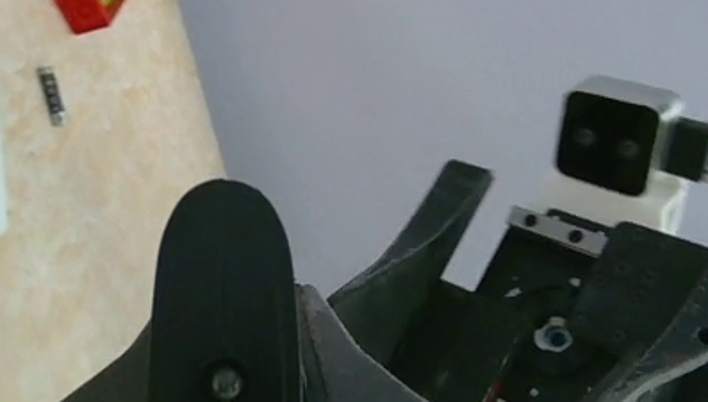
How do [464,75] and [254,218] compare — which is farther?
[464,75]

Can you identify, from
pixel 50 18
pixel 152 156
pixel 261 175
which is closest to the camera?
pixel 50 18

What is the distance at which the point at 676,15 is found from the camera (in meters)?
0.759

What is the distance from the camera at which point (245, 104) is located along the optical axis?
33.80 inches

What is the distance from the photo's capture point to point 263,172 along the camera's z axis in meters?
0.886

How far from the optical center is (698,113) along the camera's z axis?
78.8 cm

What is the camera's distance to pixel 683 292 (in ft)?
0.993

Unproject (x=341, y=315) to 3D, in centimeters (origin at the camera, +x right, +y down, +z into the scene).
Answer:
(-0.5, 4.0, 27.1)

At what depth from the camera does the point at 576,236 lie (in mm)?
336

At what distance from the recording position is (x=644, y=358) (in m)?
0.257

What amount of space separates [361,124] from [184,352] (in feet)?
2.562

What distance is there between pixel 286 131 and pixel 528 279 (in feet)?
1.816

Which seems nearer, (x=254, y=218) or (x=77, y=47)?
(x=254, y=218)

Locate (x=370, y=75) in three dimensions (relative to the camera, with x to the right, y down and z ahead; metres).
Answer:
(0.014, -0.132, 0.825)

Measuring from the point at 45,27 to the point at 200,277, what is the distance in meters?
0.528

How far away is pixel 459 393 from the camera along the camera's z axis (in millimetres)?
314

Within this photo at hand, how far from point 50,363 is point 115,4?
28.3cm

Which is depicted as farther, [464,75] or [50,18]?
[464,75]

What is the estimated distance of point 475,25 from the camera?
79.1 cm

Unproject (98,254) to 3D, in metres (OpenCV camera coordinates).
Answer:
(-0.194, 0.040, 0.564)

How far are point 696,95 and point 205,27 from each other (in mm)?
496

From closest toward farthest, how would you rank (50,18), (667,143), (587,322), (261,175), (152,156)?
(587,322)
(667,143)
(50,18)
(152,156)
(261,175)

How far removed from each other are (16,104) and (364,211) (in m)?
0.462
